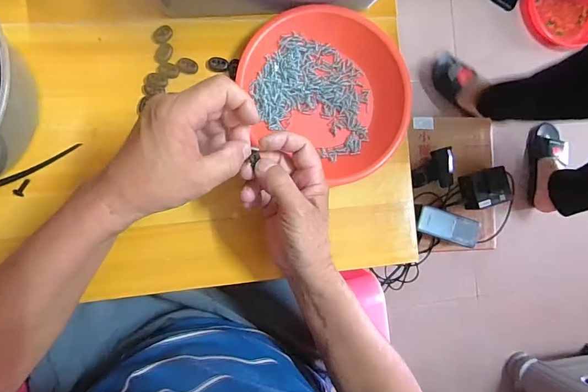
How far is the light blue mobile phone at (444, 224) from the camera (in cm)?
68.6
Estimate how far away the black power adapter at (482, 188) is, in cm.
71.8
